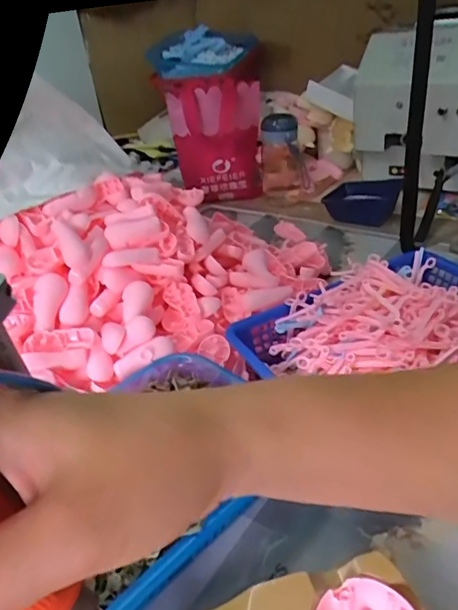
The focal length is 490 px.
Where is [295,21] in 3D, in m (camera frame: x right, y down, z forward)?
(0.147, -0.633, 1.091)

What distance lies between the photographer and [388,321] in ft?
1.55

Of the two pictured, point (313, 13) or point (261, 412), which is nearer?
point (261, 412)

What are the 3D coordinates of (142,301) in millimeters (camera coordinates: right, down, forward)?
(-96, -4, 542)

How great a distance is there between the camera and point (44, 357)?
48.3 cm

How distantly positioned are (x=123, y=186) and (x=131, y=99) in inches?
25.73

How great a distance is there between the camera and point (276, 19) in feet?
3.75

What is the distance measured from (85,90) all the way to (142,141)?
0.26 metres

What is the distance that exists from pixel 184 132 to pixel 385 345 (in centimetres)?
62.9

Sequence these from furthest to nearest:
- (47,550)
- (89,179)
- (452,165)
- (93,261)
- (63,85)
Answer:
(63,85) > (452,165) > (89,179) > (93,261) > (47,550)

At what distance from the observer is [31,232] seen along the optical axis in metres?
0.56

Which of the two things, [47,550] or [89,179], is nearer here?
[47,550]

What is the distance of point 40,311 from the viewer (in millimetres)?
519

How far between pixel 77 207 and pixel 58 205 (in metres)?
0.02

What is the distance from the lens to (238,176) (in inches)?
37.69

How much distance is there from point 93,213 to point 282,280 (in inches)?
9.83

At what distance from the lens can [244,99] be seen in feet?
2.94

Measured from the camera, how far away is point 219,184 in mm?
970

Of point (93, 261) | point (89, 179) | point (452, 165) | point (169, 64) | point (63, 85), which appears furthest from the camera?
point (63, 85)

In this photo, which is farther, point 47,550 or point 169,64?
point 169,64

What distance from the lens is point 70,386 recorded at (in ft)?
1.60

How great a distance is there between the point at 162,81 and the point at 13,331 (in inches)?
31.79

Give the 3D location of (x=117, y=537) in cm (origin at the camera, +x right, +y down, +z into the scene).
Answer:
(-3.1, 6.4, 13.6)
